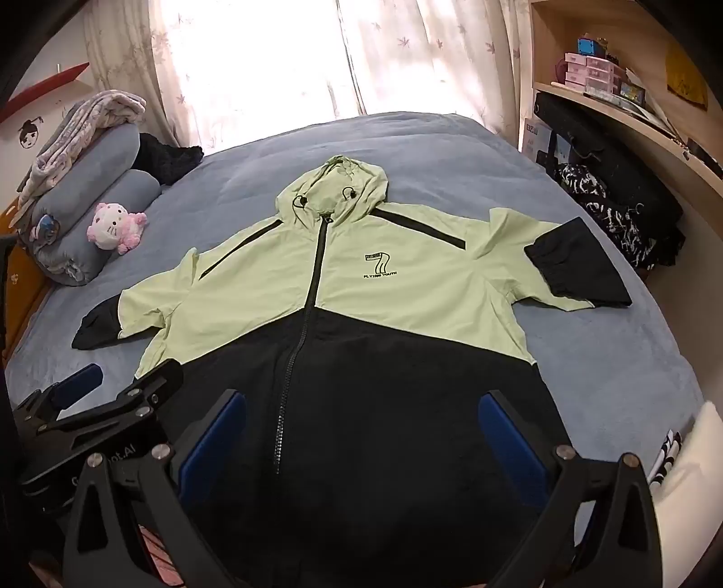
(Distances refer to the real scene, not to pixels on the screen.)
(1) Measure the spot at pixel column 424, row 287 to the spot at pixel column 285, row 478, straight line.
Solution: 29.3 centimetres
(2) How far does the camera sit from the spot at pixel column 592, row 328?
Solution: 28.4 centimetres
(3) Could you estimate how far the spot at pixel column 424, row 351 is from the camera?
Solution: 29.4 centimetres
(4) Could you check if the spot at pixel column 510, row 314 is closer to the camera than 20 centimetres? Reply YES or NO.
Solution: NO
(5) distance from the spot at pixel column 510, row 314 to the spot at pixel column 424, row 351?
Solution: 12.8 centimetres
